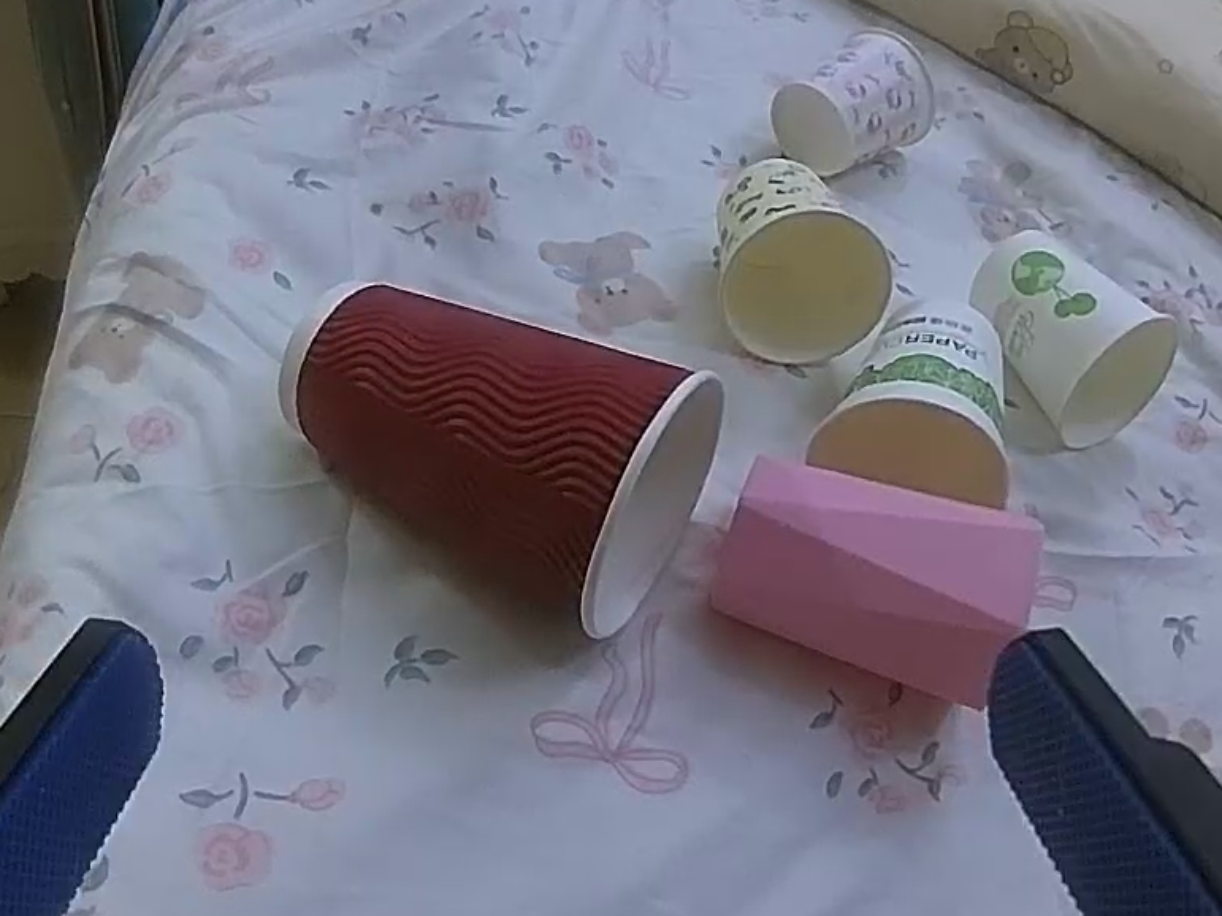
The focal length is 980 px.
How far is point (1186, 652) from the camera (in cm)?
30.9
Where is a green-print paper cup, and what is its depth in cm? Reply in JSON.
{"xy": [1089, 347], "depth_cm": 34.9}
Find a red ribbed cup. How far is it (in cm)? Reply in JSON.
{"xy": [526, 447], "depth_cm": 26.8}
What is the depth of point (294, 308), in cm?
37.7
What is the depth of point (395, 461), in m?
0.294
